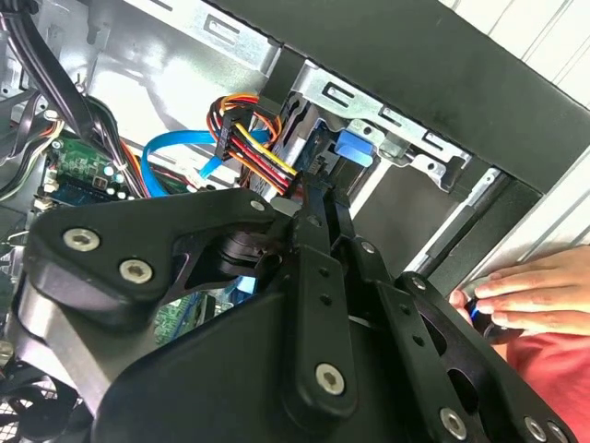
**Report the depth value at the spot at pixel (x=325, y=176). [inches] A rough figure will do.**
7 inches

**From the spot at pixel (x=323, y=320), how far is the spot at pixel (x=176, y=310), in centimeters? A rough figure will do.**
35 centimeters

